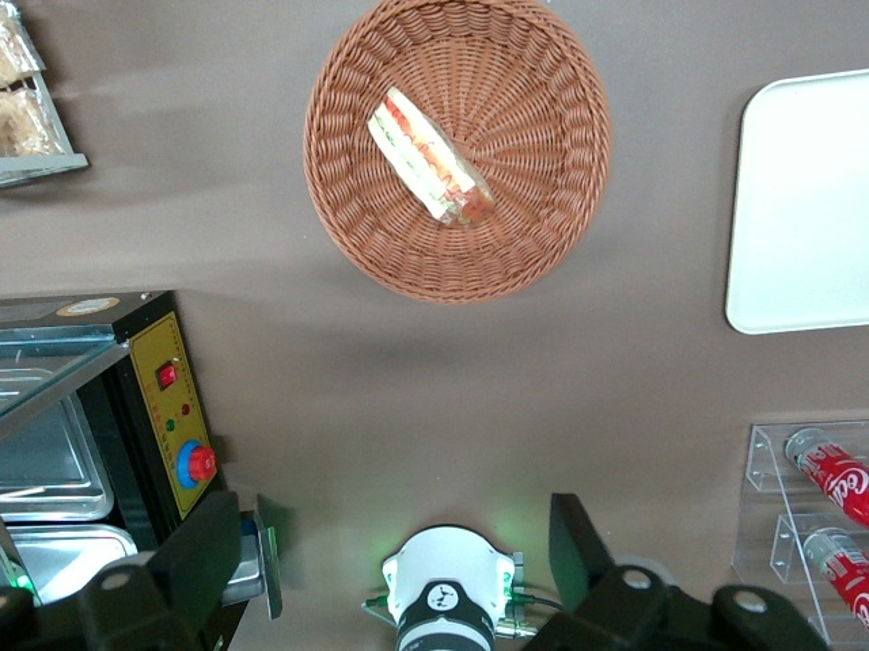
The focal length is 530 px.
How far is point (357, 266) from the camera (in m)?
0.548
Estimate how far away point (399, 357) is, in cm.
64.5
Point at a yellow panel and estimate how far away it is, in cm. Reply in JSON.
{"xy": [170, 408], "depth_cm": 60.6}
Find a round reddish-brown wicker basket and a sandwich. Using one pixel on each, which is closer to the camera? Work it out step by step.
Round reddish-brown wicker basket: at (543, 231), depth ≈ 54.9 cm
Sandwich: at (428, 159), depth ≈ 46.1 cm
Compare the depths: 46.1 < 54.9
Closer to the camera: sandwich
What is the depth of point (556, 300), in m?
0.608
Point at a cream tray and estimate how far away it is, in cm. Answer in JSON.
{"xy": [808, 204], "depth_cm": 55.3}
